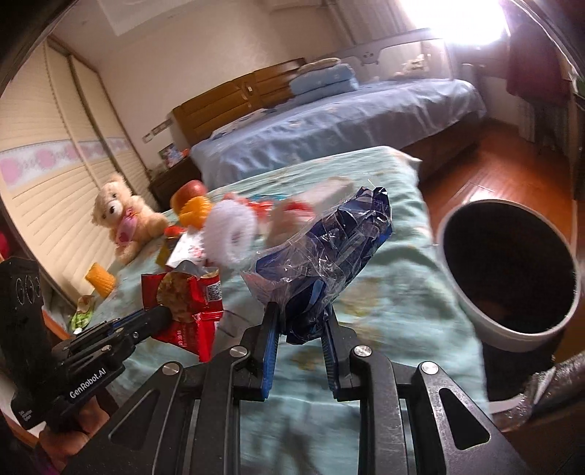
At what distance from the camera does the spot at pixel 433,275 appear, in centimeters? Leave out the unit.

16.2

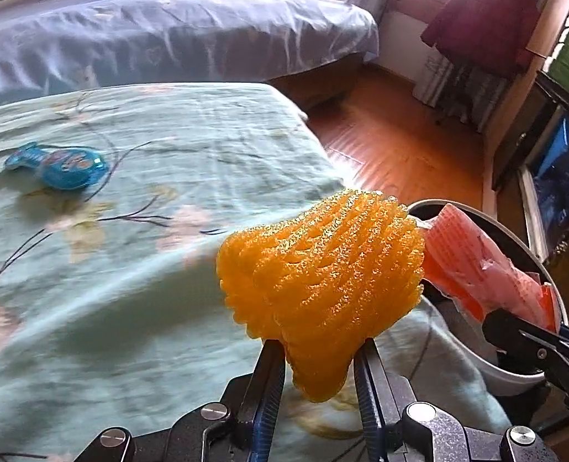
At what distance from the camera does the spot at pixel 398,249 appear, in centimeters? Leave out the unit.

11.5

